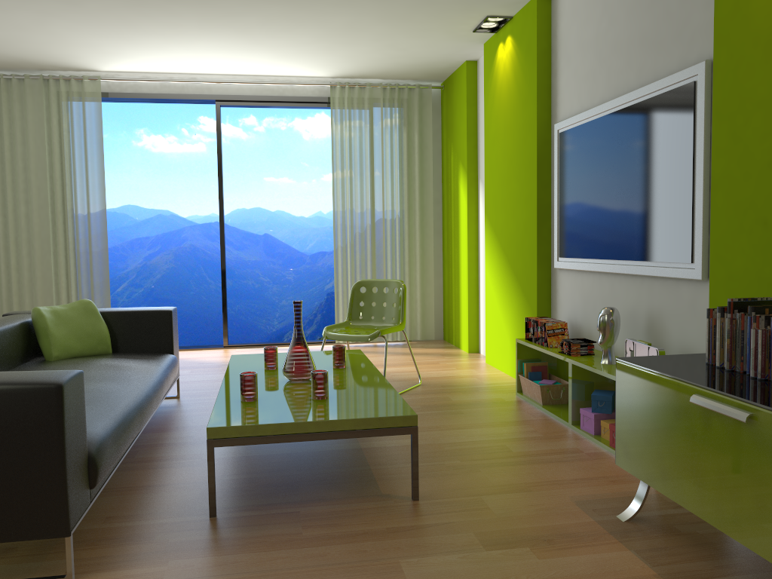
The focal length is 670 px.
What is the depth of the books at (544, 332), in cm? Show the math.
Edge pixels: (525, 332), (568, 332)
True span ≈ 27.1 cm
Span in the image = 568 - 525 = 43 px
Distance from the camera = focal length × true span / span in the image = 670 × 27.1 / 43 = 422.3 cm
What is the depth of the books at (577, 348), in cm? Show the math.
Edge pixels: (559, 347), (594, 347)
True span ≈ 20.0 cm
Span in the image = 594 - 559 = 35 px
Distance from the camera = focal length × true span / span in the image = 670 × 20.0 / 35 = 382.9 cm
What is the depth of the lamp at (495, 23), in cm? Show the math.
Edge pixels: (473, 31), (512, 16)
True span ≈ 31.2 cm
Span in the image = √((512 - 473)² + (31 - 16)²) = 42 px
Distance from the camera = focal length × true span / span in the image = 670 × 31.2 / 42 = 497.7 cm
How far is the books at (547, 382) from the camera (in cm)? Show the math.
Edge pixels: (531, 381), (560, 383)
True span ≈ 17.9 cm
Span in the image = √((560 - 531)² + (383 - 381)²) = 29 px
Distance from the camera = focal length × true span / span in the image = 670 × 17.9 / 29 = 413.6 cm
